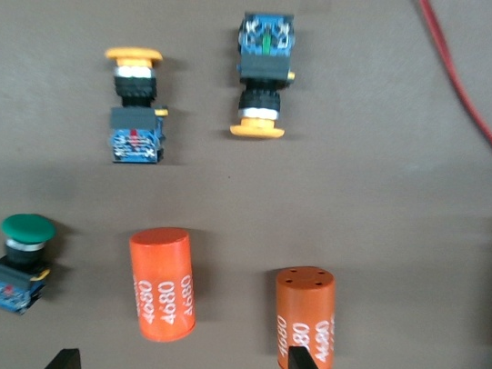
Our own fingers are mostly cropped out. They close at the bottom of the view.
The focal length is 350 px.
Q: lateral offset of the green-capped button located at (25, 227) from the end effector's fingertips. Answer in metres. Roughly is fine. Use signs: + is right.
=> -0.13
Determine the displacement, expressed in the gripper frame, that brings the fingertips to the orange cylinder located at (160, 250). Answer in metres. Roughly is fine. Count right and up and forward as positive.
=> -0.02, 0.03, 0.09
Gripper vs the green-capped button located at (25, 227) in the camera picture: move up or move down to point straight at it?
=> up
